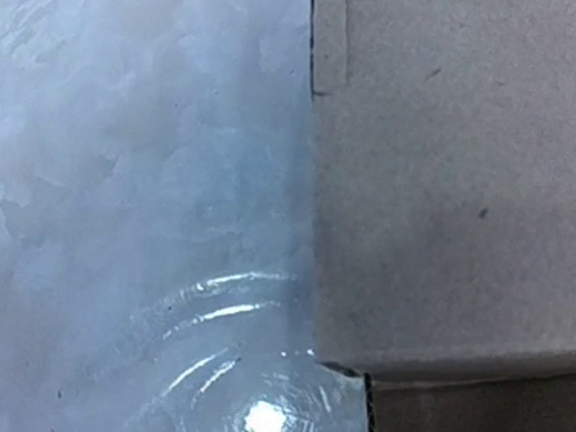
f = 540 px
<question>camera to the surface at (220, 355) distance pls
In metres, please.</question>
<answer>Approximately 0.12 m.</answer>
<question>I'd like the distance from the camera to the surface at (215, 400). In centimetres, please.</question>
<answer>Its depth is about 12 cm.</answer>
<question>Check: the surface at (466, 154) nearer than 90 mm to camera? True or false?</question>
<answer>true</answer>
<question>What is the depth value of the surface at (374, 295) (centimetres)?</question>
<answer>About 6 cm.</answer>
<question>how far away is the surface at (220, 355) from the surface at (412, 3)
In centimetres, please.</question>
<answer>About 9 cm apart.</answer>
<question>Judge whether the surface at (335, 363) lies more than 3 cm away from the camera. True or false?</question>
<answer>true</answer>
